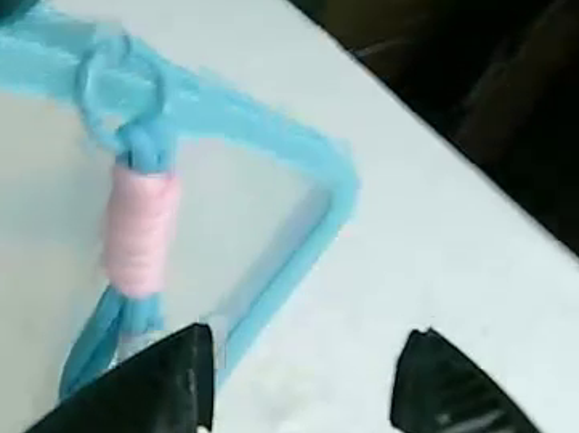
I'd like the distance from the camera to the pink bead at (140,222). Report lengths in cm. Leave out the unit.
16.2
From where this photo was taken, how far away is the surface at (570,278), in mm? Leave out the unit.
509
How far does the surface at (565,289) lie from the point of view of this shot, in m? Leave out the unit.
0.498
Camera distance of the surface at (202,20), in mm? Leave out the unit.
556
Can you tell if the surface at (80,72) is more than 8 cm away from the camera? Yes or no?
Yes
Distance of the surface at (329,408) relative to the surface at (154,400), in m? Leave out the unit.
0.268
